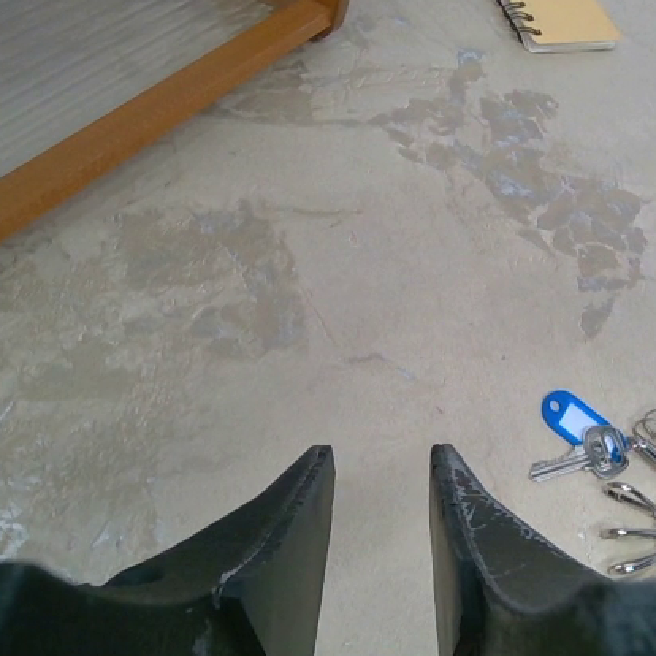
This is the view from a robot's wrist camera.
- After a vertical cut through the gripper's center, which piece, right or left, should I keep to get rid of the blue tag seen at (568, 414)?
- Left
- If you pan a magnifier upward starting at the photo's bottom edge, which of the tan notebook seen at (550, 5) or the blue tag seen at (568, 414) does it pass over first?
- The blue tag
